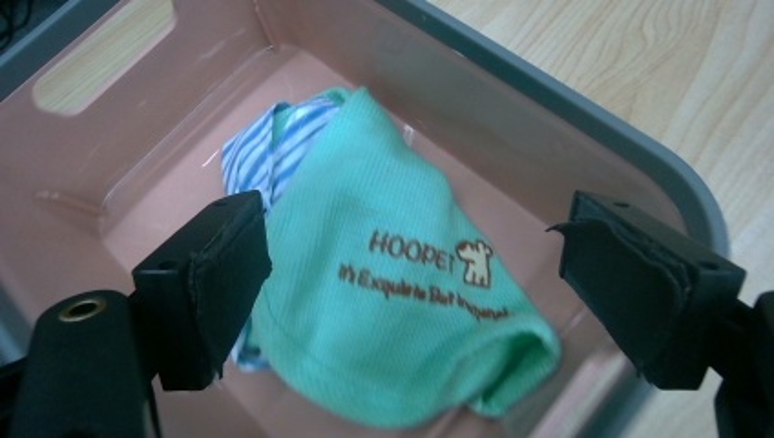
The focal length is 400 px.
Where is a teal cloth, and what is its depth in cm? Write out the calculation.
Position in the image: (398, 329)
Endpoints: (285, 194), (486, 415)
Span in the image = √((486 − 285)² + (415 − 194)²) = 299 px
Actual span ≈ 15.0 cm
Depth = focal length × actual span / span in the image = 400 × 15.0 / 299 = 20.1 cm
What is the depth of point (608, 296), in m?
0.087
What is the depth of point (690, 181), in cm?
13.2
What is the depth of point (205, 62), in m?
0.251
